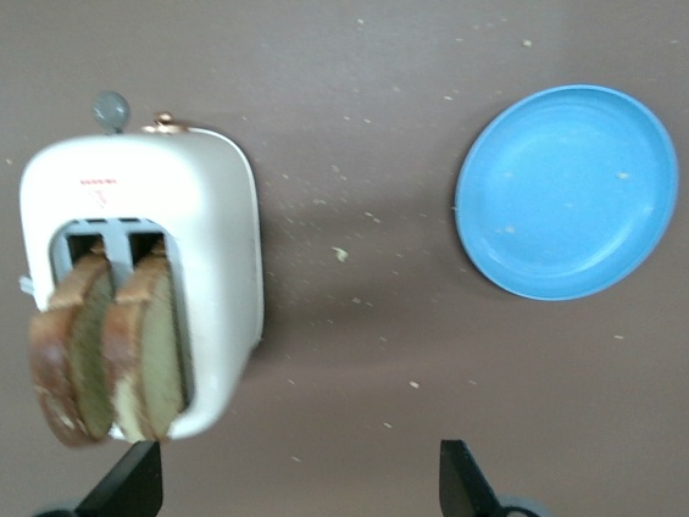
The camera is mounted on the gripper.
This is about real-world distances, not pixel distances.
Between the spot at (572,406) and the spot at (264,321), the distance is 14 inches.
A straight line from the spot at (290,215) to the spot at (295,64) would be 5 inches long.
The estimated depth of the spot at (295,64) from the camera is 17 inches.
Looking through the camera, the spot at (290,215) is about 18 inches away.
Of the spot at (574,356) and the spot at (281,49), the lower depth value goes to the spot at (281,49).
